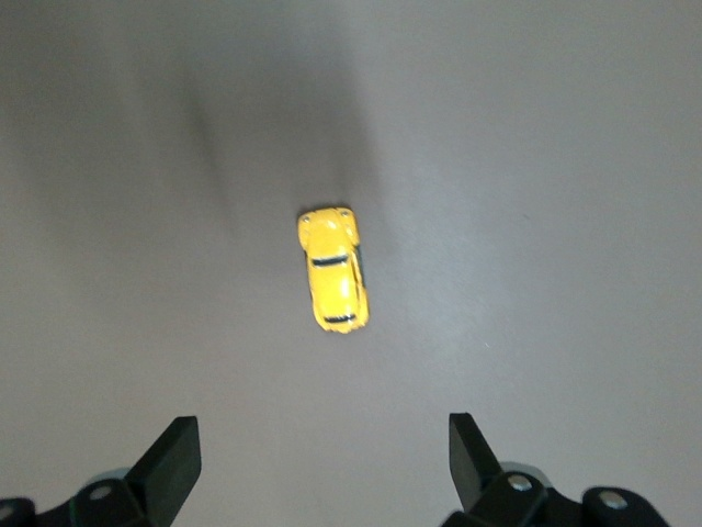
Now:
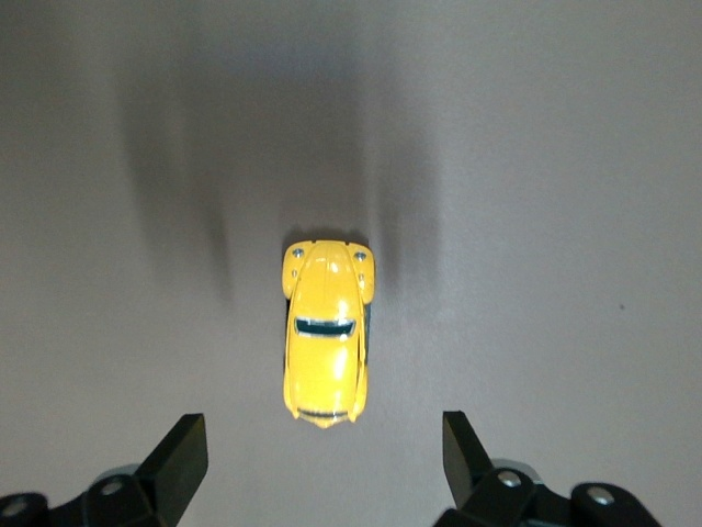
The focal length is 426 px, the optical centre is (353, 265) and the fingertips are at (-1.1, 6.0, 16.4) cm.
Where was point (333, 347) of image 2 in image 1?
[337, 271]
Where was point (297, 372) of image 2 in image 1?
[319, 292]
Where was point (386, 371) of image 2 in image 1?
[379, 290]
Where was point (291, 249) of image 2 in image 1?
[301, 218]
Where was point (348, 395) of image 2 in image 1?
[353, 302]
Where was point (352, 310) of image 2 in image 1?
[345, 247]
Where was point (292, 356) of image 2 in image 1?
[314, 282]
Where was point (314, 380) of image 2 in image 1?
[330, 295]
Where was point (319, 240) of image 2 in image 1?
[317, 210]
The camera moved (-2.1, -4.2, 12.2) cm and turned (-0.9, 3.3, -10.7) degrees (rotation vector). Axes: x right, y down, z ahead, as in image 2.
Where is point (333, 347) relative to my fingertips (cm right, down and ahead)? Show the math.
Match in image 1: (337, 271)
Lens distortion: small
Corrected for the turn = (337, 271) rotated by (0.9, -3.3, 10.7) degrees = (312, 259)
Shift in y = 259 - 347 = -88 px
Pixels from centre = 259 - 265 = -6 px
Depth = (focal length · move down - pixels from centre · move ahead) / shift = (426 · (-4.2) - (-6) · 12.2) / (-88) = (-1789.2 - (-73.2)) / (-88) = -1716 / (-88) = 19.5 cm
Right of the camera = (x - centre x) · depth / focal length = (333 - 353) · 19.5 / 426 = -0.9 cm
Down from the camera = (y - centre y) · depth / focal length = (347 - 265) · 19.5 / 426 = 3.8 cm
Offset = (right, down, depth) - fingertips = (-0.9, 3.8, 19.5) - (-1.1, 6.0, 16.4) = (0.2, -2.2, 3.1) cm
Would the fingertips close on that exact spot? no
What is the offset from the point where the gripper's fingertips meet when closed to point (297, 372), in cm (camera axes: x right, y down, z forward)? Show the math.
Match in image 1: (319, 292)
Lens distortion: small
Corrected for the turn = (319, 292) rotated by (0.9, -3.3, 10.7) degrees = (291, 276)
Shift in y = 276 - 372 = -96 px
Pixels from centre = 276 - 265 = 11 px
Depth = (focal length · move down - pixels from centre · move ahead) / shift = (426 · (-4.2) - 11 · 12.2) / (-96) = (-1789.2 - 134.2) / (-96) = -1923.4 / (-96) = 20.0 cm
Right of the camera = (x - centre x) · depth / focal length = (297 - 353) · 20.0 / 426 = -2.6 cm
Down from the camera = (y - centre y) · depth / focal length = (372 - 265) · 20.0 / 426 = 5.0 cm
Offset = (right, down, depth) - fingertips = (-2.6, 5.0, 20.0) - (-1.1, 6.0, 16.4) = (-1.5, -1.0, 3.6) cm
Would the fingertips close on that exact spot? no
